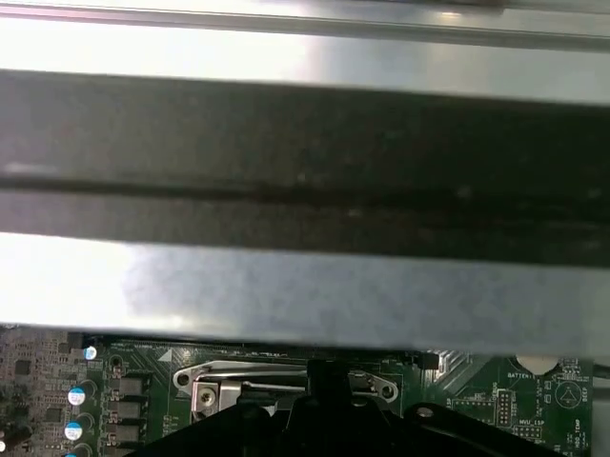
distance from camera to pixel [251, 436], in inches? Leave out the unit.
5.0
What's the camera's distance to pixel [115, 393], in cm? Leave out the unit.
17.2
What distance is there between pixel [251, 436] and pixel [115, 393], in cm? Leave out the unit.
8.1
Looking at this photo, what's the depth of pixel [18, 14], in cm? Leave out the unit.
21.1
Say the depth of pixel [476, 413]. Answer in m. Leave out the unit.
0.173
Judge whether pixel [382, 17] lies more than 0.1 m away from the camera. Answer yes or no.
Yes
